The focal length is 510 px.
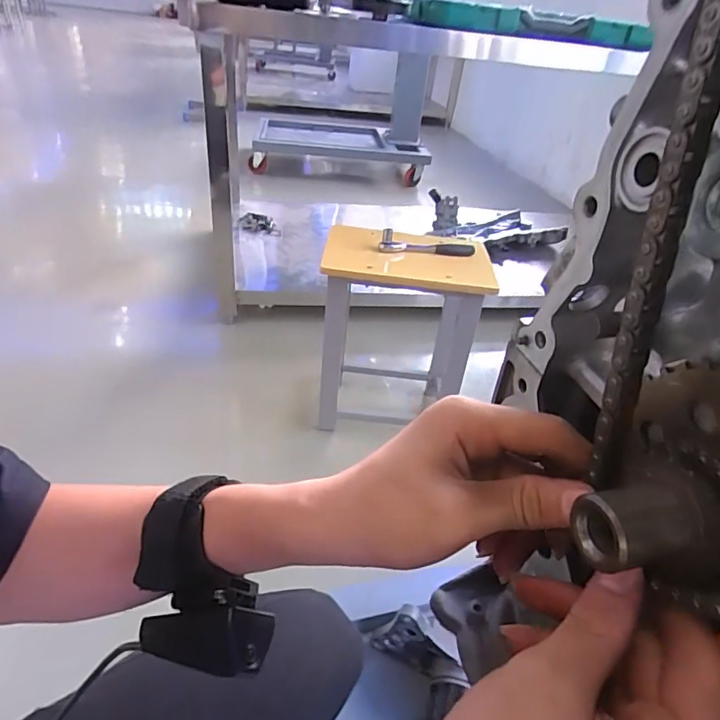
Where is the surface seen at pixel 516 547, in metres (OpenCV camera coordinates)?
(0.073, 0.088, 0.240)

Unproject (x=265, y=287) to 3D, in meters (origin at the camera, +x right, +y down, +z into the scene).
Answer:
(-0.272, -0.209, 1.478)

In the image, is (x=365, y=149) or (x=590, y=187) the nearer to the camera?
(x=590, y=187)

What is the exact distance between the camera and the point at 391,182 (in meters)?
2.760

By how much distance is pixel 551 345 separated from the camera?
248 millimetres

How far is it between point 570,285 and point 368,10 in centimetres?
127.7

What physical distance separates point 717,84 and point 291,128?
112.07 inches

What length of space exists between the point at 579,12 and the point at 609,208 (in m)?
1.181

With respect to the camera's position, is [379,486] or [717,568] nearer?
[717,568]

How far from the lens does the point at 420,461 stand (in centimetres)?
21.6

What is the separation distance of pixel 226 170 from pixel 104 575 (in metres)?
2.122

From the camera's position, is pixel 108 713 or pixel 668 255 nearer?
pixel 668 255

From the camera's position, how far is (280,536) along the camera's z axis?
23.7cm

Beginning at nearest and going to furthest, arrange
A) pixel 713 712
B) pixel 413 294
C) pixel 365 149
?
1. pixel 713 712
2. pixel 413 294
3. pixel 365 149

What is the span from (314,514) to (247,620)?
7.4 centimetres

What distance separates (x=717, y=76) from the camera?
14.8 centimetres

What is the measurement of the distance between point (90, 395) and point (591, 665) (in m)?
1.676

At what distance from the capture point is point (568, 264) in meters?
0.229

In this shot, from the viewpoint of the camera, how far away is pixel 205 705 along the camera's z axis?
416 millimetres

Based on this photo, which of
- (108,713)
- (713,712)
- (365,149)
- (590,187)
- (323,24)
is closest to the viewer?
(713,712)

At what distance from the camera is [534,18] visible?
1.127m

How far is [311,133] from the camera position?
8.594ft

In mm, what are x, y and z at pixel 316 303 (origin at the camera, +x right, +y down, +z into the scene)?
(-128, -166, 1500)
